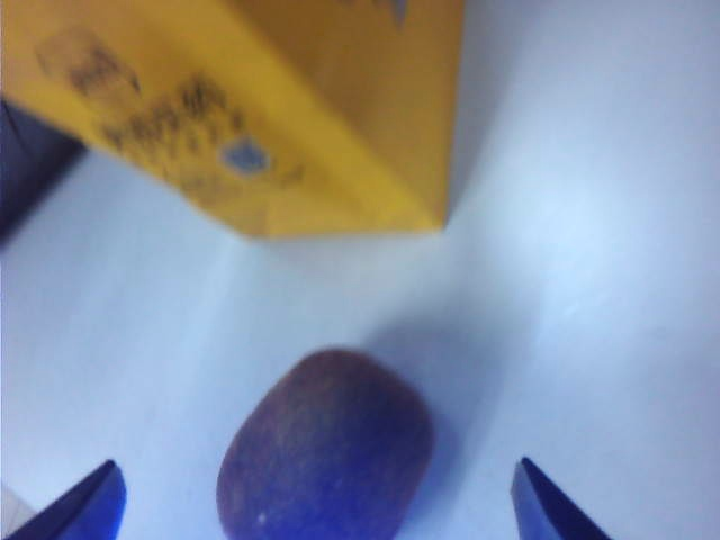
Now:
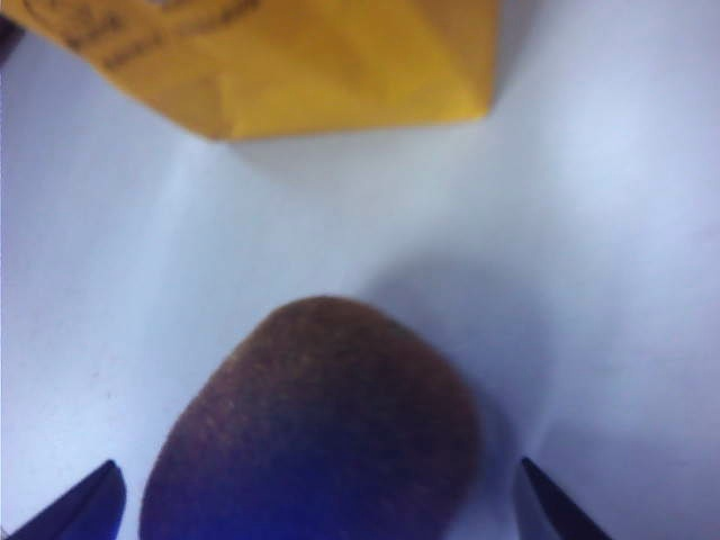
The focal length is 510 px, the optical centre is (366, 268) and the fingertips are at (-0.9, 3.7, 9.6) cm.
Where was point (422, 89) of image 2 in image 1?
[399, 216]
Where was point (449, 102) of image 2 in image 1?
[417, 223]
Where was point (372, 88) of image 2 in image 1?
[367, 216]
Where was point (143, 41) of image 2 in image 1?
[229, 193]
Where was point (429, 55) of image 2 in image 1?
[403, 199]
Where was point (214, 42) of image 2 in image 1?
[272, 194]
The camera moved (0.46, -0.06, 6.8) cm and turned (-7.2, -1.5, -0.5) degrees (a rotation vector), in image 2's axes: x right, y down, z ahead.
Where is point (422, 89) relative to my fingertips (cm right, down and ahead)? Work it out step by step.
Match in image 1: (399, 216)
Lens distortion: small
With the camera's turn undone = (399, 216) rotated by (7.2, 1.5, 0.5) degrees = (414, 150)
Shift in y = 150 - 89 = 61 px
Pixels from centre = 150 - 268 = -118 px
Depth = (focal length · move down - pixels from centre · move ahead) / shift = (510 · (-0.06) - (-118) · 6.8) / 61 = (-30.6 - (-802.4)) / 61 = 771.8 / 61 = 12.7 cm
Right of the camera = (x - centre x) · depth / focal length = (422 - 366) · 12.7 / 510 = 1.4 cm
Down from the camera = (y - centre y) · depth / focal length = (89 - 268) · 12.7 / 510 = -4.5 cm
Offset = (right, down, depth) - fingertips = (1.4, -4.5, 12.7) - (-0.9, 3.7, 9.6) = (2.3, -8.2, 3.1) cm
Between the fingers? no
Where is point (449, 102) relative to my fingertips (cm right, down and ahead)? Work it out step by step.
Match in image 1: (417, 223)
Lens distortion: small
With the camera's turn undone = (417, 223) rotated by (7.2, 1.5, 0.5) degrees = (432, 158)
Shift in y = 158 - 102 = 56 px
Pixels from centre = 158 - 268 = -110 px
Depth = (focal length · move down - pixels from centre · move ahead) / shift = (510 · (-0.06) - (-110) · 6.8) / 56 = (-30.6 - (-748)) / 56 = 717.4 / 56 = 12.8 cm
Right of the camera = (x - centre x) · depth / focal length = (449 - 366) · 12.8 / 510 = 2.1 cm
Down from the camera = (y - centre y) · depth / focal length = (102 - 268) · 12.8 / 510 = -4.2 cm
Offset = (right, down, depth) - fingertips = (2.1, -4.2, 12.8) - (-0.9, 3.7, 9.6) = (3.0, -7.9, 3.2) cm
Between the fingers? no
